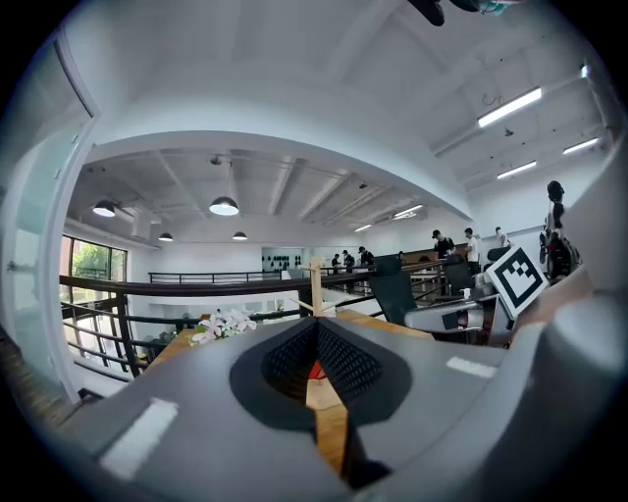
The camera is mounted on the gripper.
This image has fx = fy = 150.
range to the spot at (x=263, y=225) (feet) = 20.3
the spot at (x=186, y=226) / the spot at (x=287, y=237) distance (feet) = 14.5
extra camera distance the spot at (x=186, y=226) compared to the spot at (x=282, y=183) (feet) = 2.9
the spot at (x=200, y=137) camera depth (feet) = 2.8
